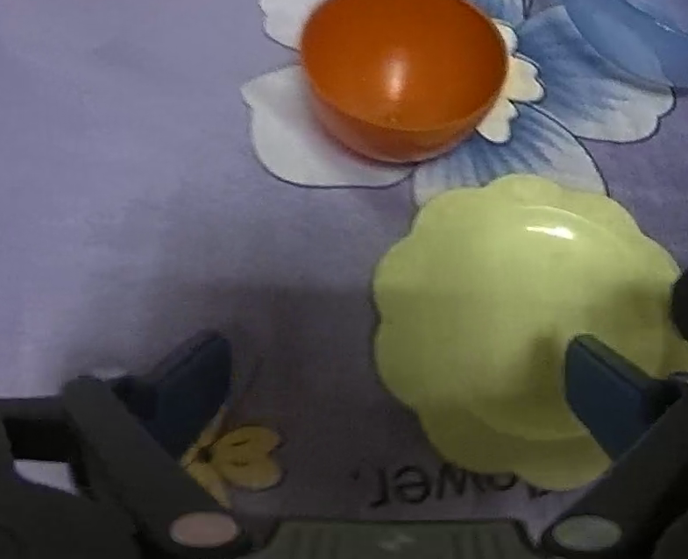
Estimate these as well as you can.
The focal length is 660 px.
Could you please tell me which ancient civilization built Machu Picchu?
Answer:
The Inca
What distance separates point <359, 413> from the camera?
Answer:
Approximately 17.4 centimeters
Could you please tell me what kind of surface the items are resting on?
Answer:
They are resting on a purple cloth printed with flowers and some lettering.
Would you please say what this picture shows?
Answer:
It shows an orange bowl and a pale yellow-green plate with a scalloped edge on a floral purple cloth, with dark gripper fingers in the foreground.
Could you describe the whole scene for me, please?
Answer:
A gripper with two dark fingers reaches in from the bottom of the view over a purple cloth with a flower print. An empty orange bowl sits near the top, and a pale yellow-green plate with a wavy rim lies on the right. Part of a light blue object is also visible in the top right corner.
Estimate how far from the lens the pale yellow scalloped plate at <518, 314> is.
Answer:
Approximately 18.5 centimeters
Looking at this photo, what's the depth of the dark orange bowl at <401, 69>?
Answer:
Approximately 21.2 centimeters
